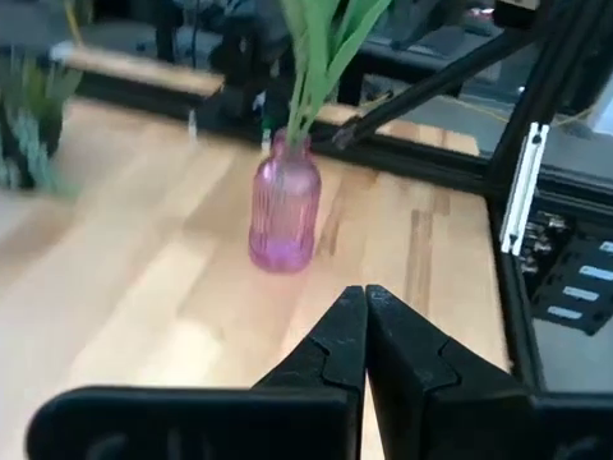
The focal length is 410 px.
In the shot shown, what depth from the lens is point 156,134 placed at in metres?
0.569

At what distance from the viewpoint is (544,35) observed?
0.420 m

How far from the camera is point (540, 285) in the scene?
1.931ft

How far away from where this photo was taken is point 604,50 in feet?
9.528

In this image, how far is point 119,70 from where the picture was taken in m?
0.681

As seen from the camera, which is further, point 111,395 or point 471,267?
point 471,267

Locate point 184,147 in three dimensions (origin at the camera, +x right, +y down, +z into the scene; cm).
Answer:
(-16.2, -10.9, 55.3)

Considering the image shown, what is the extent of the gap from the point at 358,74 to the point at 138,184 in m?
0.518

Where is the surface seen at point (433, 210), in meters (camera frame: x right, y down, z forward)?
(0.159, -0.025, 0.514)

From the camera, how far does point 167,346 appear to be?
1.072ft

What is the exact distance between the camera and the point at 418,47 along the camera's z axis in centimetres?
76.4

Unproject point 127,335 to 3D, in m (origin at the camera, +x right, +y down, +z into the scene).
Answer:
(-0.143, 0.084, 0.331)

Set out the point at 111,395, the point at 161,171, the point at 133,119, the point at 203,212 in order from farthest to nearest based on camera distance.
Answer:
the point at 133,119 → the point at 161,171 → the point at 203,212 → the point at 111,395

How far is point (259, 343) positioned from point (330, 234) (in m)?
0.158

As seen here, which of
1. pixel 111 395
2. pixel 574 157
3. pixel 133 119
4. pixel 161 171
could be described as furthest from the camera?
pixel 574 157

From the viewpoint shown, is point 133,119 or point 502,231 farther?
point 133,119

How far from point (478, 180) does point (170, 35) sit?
2005 mm

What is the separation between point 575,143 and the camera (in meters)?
2.694

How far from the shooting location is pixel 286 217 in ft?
1.180

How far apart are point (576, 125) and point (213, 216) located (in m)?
3.300

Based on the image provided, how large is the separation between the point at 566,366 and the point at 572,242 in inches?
42.54

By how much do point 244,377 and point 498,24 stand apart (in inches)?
14.17

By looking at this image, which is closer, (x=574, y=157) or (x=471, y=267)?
(x=471, y=267)
